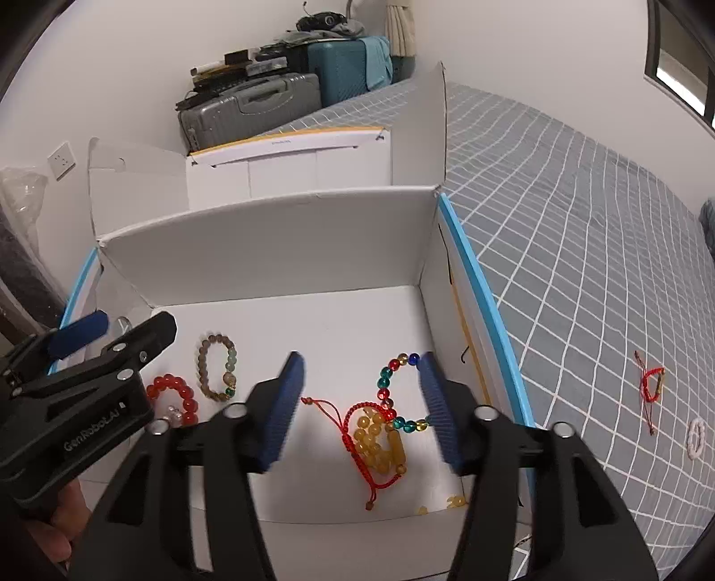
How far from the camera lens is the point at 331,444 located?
19.6 centimetres

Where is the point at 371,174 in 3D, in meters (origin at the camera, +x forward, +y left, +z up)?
(0.402, -0.009, 0.181)

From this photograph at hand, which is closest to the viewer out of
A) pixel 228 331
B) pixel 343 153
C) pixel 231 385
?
pixel 231 385

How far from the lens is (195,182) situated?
0.371 meters

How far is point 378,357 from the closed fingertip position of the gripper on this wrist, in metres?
0.116

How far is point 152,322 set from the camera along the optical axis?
0.112m

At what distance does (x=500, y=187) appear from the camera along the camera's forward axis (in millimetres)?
464

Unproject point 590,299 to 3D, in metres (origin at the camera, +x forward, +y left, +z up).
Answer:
(0.290, -0.315, -0.012)

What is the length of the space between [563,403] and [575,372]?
1.74 inches

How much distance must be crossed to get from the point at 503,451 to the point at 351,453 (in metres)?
0.168

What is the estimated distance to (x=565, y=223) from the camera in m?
0.403

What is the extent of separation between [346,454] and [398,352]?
4.02 inches

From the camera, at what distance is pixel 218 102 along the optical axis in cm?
54.0

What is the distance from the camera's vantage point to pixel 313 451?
0.192 meters

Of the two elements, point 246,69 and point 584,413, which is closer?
point 584,413

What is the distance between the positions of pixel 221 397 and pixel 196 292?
12.0cm

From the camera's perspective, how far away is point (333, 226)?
0.217 metres

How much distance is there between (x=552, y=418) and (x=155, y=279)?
0.427 metres

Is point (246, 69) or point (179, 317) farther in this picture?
point (246, 69)

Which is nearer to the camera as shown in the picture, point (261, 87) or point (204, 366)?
point (204, 366)

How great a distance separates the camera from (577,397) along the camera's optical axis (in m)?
0.205

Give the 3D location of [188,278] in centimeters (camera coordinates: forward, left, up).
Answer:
(24.1, 18.3, 1.3)

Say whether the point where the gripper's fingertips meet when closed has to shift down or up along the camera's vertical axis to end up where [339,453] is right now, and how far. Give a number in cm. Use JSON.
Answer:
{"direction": "down", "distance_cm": 9.3}

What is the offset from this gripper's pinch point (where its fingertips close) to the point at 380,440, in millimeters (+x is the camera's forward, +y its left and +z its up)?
(68, -10, -83)

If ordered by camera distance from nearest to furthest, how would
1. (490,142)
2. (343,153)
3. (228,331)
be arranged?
(228,331) < (343,153) < (490,142)

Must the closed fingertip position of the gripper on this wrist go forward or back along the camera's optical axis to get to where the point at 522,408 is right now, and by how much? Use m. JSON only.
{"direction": "back", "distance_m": 0.024}

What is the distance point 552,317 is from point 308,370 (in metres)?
0.278
